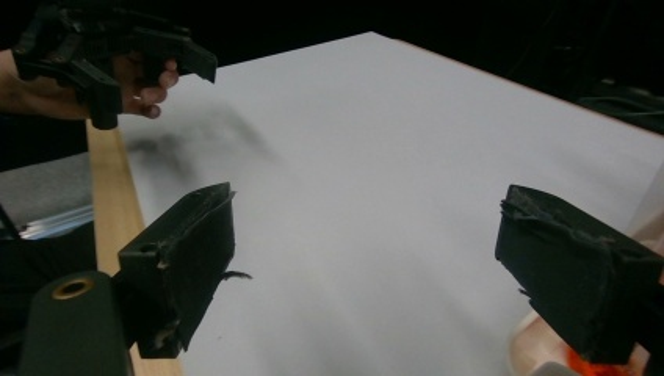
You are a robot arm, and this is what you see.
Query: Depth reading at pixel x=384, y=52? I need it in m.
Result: about 0.608 metres
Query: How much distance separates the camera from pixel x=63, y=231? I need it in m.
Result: about 1.181 metres
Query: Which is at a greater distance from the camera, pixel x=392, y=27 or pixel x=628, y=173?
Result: pixel x=392, y=27
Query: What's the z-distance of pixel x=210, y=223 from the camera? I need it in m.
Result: about 0.079 metres
